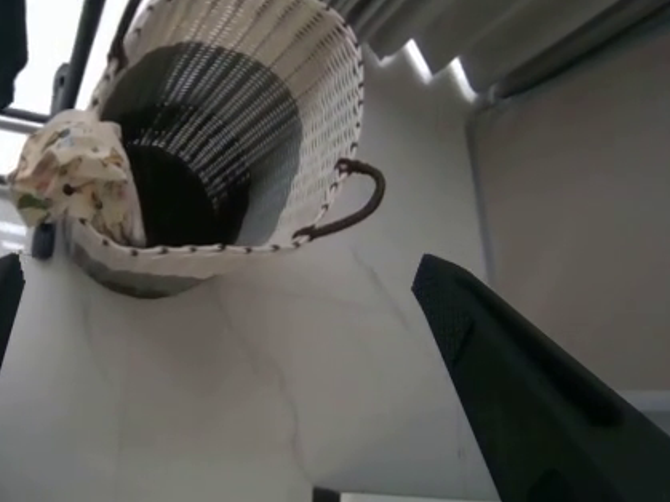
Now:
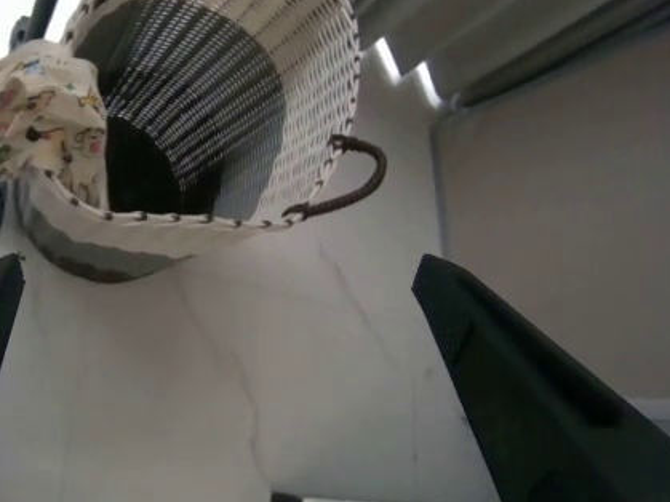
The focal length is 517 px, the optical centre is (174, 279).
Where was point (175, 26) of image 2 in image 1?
[195, 65]
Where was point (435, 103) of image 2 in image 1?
[471, 97]
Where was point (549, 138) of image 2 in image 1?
[590, 127]
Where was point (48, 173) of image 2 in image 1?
[82, 220]
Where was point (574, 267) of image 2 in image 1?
[622, 258]
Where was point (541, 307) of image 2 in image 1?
[588, 300]
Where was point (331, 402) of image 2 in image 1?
[371, 401]
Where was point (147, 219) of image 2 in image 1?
[168, 252]
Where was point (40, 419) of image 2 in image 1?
[94, 423]
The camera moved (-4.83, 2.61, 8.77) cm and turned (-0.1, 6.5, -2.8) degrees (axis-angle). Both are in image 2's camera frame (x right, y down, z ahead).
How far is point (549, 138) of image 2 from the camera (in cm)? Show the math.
In image 1: (590, 127)
Lens distortion: too large to triangulate
Estimated depth ≈ 135.4 cm
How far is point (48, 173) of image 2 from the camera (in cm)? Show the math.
In image 1: (82, 220)
Lens distortion: small
Without the rotation = (82, 220) rotated by (0.1, -6.5, 2.8) degrees = (23, 211)
Shift in y = 211 - 173 = 38 px
Pixels from centre = 211 - 279 = -68 px
Depth = (focal length * move down - pixels from centre * move ahead) / shift = (517 * 2.61 - (-68) * 8.77) / 38 = (1349.37 - (-596.36)) / 38 = 1945.73 / 38 = 51.2 cm
